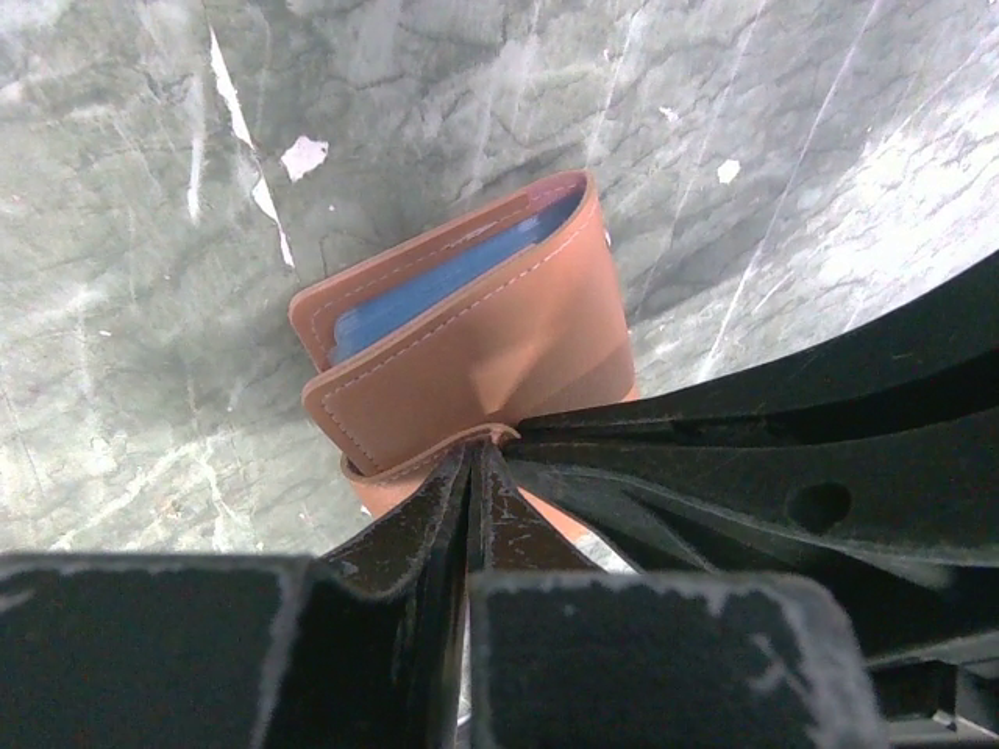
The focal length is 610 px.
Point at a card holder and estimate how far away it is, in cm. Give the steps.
Position in the image: (497, 350)
Endpoints: (310, 416), (616, 273)
Span in the image = √((616 - 310)² + (416 - 273)²) = 338 px
Physical span ≈ 7.7 cm
Depth = focal length × physical span / span in the image = 610 × 7.7 / 338 = 13.9 cm
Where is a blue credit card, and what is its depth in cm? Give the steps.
Position in the image: (362, 326)
Endpoints: (335, 342), (580, 195)
Span in the image = √((580 - 335)² + (342 - 195)²) = 286 px
Physical span ≈ 6.3 cm
Depth = focal length × physical span / span in the image = 610 × 6.3 / 286 = 13.4 cm
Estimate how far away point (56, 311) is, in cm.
10.8
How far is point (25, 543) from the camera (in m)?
0.130
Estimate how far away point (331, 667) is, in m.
0.039
